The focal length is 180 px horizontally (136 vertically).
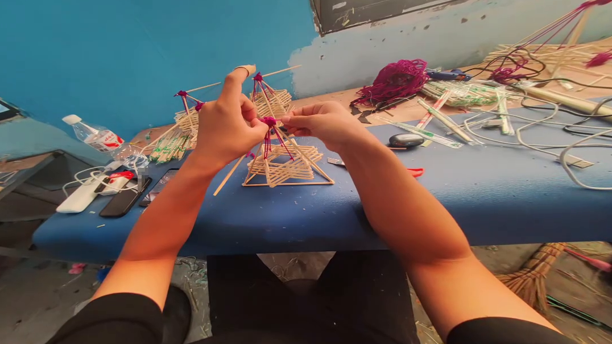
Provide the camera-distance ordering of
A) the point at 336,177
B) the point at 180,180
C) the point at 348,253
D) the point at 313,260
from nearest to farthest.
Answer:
the point at 180,180, the point at 336,177, the point at 348,253, the point at 313,260

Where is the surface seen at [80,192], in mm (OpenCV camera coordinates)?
(-648, 79, 397)

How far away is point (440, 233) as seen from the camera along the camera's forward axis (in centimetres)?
28.2

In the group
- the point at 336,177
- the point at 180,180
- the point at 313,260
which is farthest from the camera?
the point at 313,260

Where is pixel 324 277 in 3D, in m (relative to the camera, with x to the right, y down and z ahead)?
(0.046, 0.402, 0.548)

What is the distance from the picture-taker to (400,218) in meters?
0.283

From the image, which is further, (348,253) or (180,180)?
(348,253)

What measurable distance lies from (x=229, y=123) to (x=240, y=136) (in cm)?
2.3

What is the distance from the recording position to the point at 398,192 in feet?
0.919

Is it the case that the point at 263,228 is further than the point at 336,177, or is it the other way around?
the point at 336,177

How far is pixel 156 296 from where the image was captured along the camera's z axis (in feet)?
0.654

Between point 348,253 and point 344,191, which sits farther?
point 348,253

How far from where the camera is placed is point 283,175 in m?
0.349

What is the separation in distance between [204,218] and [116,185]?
327mm

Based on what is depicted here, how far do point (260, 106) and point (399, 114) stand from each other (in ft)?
1.281

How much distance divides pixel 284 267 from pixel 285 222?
86.1 cm

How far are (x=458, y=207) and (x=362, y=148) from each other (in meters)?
0.222

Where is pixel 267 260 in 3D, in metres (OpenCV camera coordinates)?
(-0.226, 0.681, 1.032)

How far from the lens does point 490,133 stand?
19.28 inches

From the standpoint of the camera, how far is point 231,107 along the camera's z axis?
197mm

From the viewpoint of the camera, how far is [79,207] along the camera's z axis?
1.221ft

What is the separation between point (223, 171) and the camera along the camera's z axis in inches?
16.60

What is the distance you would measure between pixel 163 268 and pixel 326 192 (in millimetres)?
308
